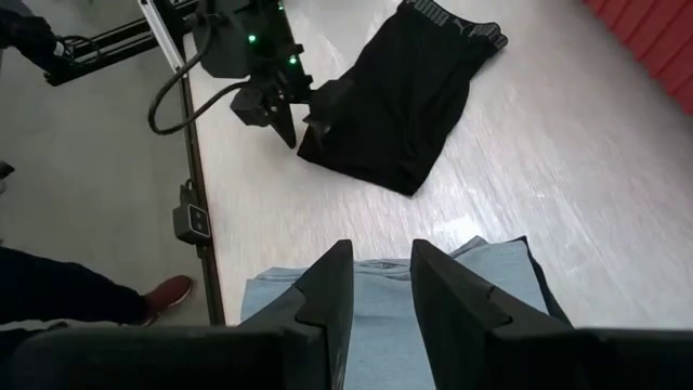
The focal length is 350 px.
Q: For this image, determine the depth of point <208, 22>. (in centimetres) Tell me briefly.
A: About 35.1 cm.
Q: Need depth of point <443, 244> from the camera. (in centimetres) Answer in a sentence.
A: Point <443, 244> sits about 45.9 cm away.
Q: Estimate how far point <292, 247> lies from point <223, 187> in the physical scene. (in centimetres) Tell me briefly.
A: Just about 15.9 cm.
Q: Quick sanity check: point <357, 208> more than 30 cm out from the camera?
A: Yes
